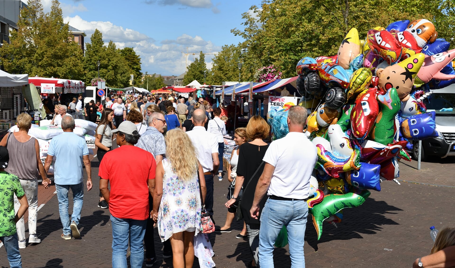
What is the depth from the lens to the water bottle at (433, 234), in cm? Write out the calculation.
Opposite edges: (433, 225), (434, 242)
Actual span parallel to the image plane: about 9.9 cm
Apparent span = sqrt((434 - 433)^2 + (242 - 225)^2) = 17 px
Focal length: about 430 px
Distance = focal length * actual span / apparent span = 430 * 9.9 / 17 = 250.4 cm
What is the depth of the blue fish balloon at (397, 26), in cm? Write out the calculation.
Opposite edges: (385, 28), (408, 24)
Actual span parallel to the image plane: about 36.4 cm
Apparent span = sqrt((408 - 385)^2 + (28 - 24)^2) = 23 px
Distance = focal length * actual span / apparent span = 430 * 36.4 / 23 = 680.5 cm
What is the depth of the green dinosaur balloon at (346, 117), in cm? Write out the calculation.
Opposite edges: (348, 104), (343, 132)
Actual span parallel to the image plane: about 40.0 cm
Apparent span = sqrt((348 - 343)^2 + (132 - 104)^2) = 28 px
Distance = focal length * actual span / apparent span = 430 * 40.0 / 28 = 614.3 cm
